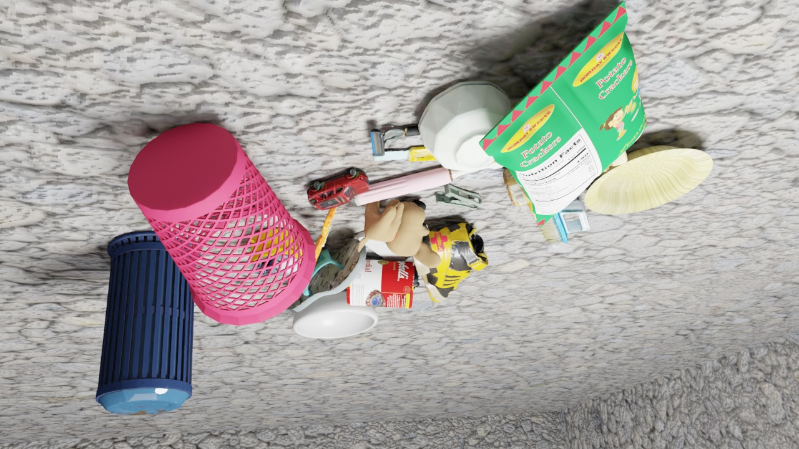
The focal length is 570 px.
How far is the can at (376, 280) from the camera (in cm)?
104.1
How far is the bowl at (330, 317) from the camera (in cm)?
119.9
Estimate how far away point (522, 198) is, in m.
0.781
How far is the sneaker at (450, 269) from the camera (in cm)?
102.4
